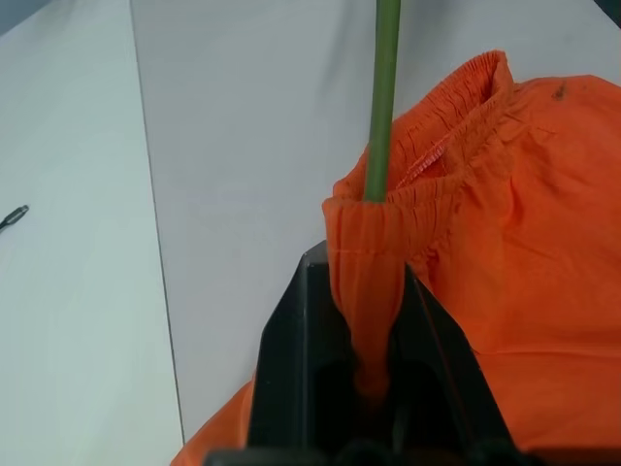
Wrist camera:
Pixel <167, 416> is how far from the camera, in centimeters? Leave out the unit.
27.2

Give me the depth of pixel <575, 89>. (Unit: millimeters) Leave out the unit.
204

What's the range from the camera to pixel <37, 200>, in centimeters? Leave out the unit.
41.3

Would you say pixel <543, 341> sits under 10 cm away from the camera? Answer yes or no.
no

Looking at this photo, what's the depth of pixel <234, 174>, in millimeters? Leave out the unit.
321

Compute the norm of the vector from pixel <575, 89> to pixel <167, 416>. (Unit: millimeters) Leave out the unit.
327

